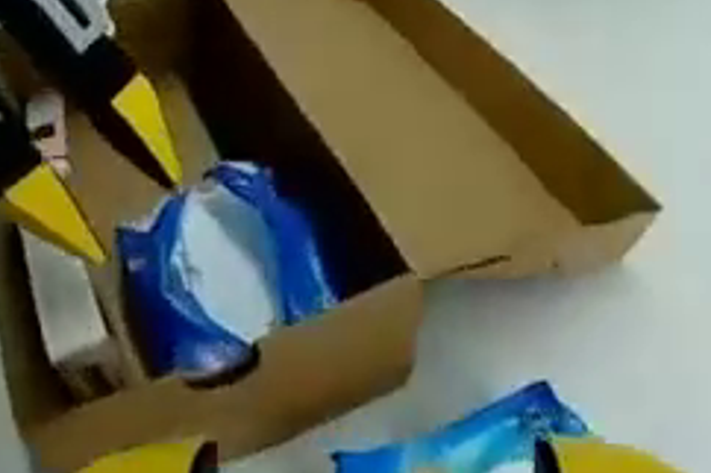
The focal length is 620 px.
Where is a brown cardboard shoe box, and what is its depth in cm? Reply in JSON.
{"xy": [295, 54], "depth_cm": 33.9}
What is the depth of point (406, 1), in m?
0.450
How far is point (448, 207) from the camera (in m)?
0.278
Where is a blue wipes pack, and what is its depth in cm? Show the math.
Pixel: (224, 265)
Edges: (135, 319), (304, 217)
Size in pixels = √((304 - 135)² + (319 - 217)²) = 197 px
Real size ≈ 9.0 cm
Depth = focal length · real size / size in pixels = 620 · 9.0 / 197 = 28.3 cm
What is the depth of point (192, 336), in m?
0.235
